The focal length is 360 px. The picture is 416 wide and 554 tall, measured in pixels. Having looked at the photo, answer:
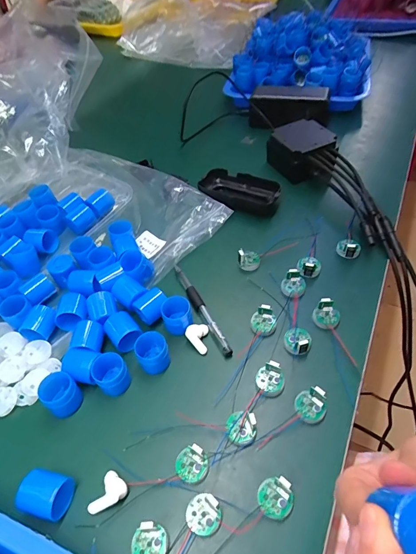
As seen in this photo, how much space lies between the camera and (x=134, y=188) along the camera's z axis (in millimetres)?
527

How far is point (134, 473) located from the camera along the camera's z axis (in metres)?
0.288

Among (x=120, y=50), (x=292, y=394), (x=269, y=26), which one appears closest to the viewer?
(x=292, y=394)

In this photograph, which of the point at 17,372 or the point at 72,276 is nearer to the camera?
the point at 17,372

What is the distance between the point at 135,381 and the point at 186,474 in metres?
0.100

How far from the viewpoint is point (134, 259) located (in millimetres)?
402

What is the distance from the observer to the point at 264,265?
0.419 meters

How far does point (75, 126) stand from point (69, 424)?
573 mm

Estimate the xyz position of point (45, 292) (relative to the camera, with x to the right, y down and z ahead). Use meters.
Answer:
(-0.181, 0.017, 0.398)

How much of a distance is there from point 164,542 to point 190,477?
0.043m

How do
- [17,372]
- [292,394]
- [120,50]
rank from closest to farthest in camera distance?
[292,394] < [17,372] < [120,50]

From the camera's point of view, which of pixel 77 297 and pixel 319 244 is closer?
pixel 77 297

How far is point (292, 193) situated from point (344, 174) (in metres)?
0.074

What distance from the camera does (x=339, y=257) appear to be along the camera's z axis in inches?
16.43

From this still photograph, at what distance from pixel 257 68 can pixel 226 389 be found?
23.09 inches

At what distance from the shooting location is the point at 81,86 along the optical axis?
2.161 ft

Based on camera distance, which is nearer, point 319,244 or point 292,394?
point 292,394

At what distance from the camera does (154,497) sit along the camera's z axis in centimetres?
27.3

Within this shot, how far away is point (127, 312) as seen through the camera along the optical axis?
0.365 metres

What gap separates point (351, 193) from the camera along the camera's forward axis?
0.453m

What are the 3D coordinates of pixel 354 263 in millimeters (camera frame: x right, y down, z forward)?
(170, -16, 415)

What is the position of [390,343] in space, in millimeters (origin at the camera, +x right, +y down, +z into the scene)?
(460, 168, 896)

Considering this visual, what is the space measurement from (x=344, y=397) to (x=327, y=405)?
0.017 metres
